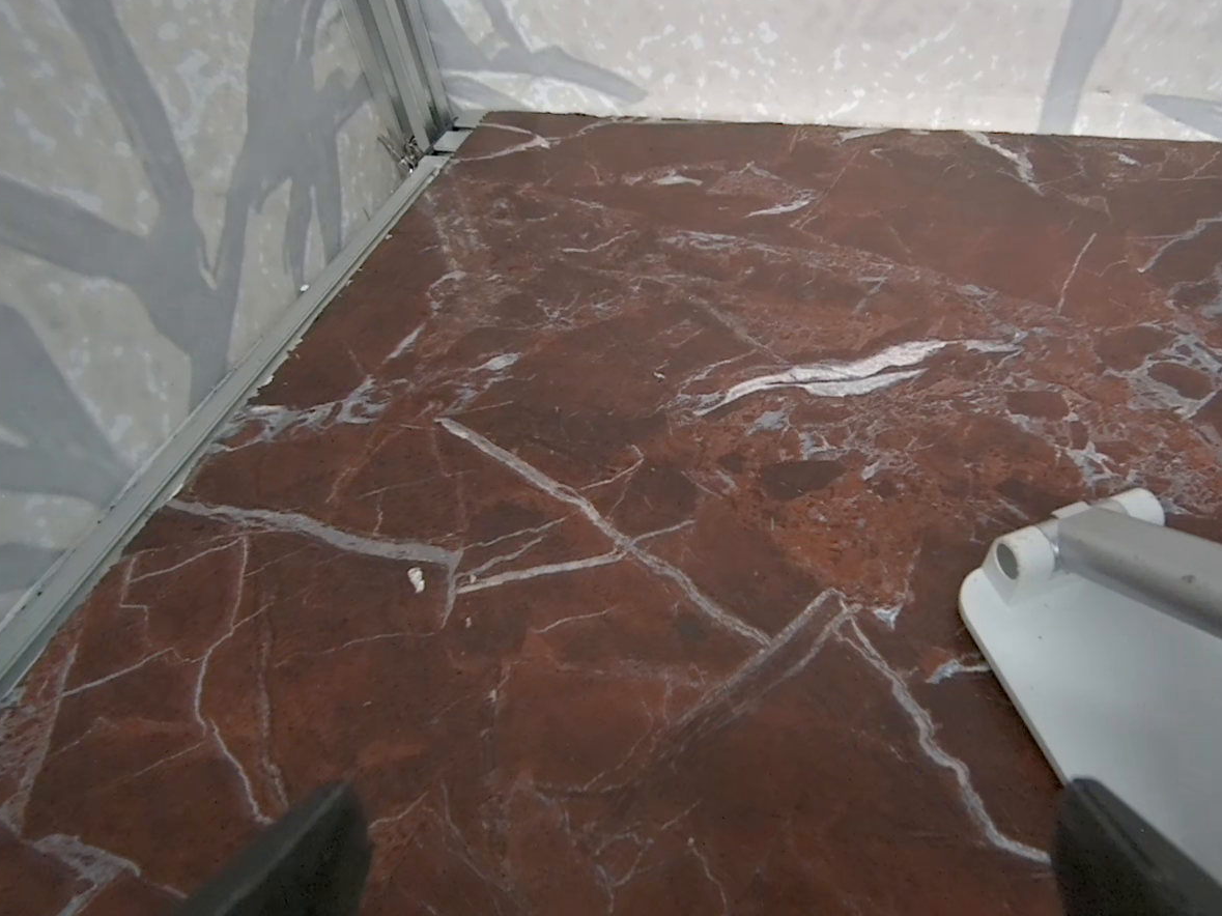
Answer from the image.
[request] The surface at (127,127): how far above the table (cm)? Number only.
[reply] 5.7
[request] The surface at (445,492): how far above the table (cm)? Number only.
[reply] 0.0
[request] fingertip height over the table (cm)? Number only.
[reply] 7.5
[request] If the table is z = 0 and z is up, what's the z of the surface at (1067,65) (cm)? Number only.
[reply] 1.7
